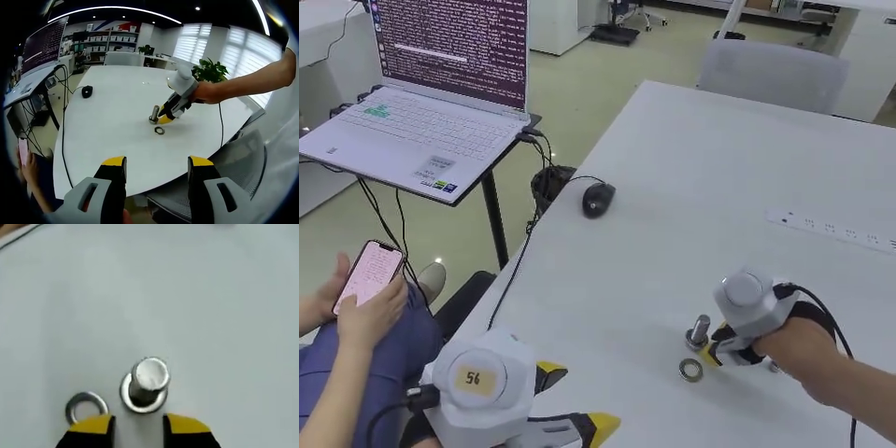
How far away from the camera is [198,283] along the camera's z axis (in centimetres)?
20.1

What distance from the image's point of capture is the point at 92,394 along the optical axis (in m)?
0.136

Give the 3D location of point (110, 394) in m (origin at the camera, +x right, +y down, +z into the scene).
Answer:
(-0.030, 0.047, 0.139)

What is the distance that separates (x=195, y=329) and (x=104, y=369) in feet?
0.305

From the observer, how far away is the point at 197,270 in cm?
21.2

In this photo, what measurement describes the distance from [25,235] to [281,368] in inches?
17.37

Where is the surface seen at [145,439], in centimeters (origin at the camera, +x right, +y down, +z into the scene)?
(-0.1, 8.0, 12.5)

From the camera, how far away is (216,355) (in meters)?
0.162

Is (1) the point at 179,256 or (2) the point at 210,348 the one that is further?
(1) the point at 179,256

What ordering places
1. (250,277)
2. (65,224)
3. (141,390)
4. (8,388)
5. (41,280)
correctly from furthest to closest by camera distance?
1. (65,224)
2. (250,277)
3. (41,280)
4. (8,388)
5. (141,390)

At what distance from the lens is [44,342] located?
0.153m

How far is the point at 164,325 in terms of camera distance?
0.562 feet

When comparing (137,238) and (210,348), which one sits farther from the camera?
(137,238)

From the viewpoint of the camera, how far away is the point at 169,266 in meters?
0.210

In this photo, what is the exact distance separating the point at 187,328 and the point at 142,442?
11.0 centimetres

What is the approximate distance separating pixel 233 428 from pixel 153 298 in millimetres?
148

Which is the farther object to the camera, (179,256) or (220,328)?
(179,256)

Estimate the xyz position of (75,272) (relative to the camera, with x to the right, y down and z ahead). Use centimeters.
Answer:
(-8.8, -7.8, 19.5)

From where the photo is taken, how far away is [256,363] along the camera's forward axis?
0.162 m

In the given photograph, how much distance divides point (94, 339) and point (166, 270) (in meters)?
0.117

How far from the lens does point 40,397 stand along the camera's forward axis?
0.130 metres

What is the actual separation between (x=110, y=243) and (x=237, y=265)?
18.4cm

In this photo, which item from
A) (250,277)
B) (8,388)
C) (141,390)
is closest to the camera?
(141,390)
